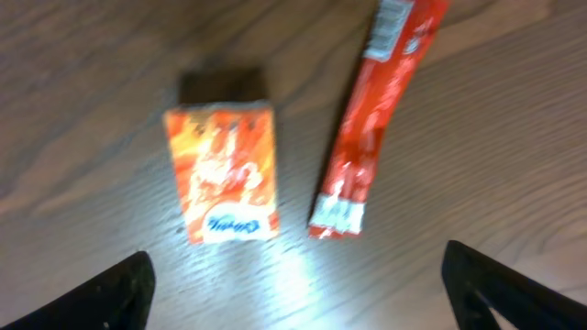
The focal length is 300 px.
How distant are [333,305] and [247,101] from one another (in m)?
0.166

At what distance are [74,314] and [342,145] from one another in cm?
14.1

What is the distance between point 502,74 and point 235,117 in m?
0.164

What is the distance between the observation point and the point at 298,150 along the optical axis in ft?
0.593

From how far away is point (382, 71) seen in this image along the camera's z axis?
0.529ft

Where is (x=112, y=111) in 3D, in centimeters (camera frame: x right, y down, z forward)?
(-9.7, -2.8, 16.0)

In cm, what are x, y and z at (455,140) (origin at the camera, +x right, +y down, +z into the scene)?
(10.7, -1.5, 19.2)

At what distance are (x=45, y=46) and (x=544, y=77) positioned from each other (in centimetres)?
28.3

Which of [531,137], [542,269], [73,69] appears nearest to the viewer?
[73,69]

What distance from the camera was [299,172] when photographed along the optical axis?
186 millimetres

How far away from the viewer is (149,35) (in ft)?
0.492

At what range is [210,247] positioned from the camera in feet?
0.646

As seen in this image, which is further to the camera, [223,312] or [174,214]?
[223,312]

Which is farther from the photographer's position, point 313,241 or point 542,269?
point 542,269

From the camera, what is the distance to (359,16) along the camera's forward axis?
159 millimetres

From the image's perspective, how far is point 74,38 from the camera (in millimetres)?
146

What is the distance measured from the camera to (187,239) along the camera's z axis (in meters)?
0.192
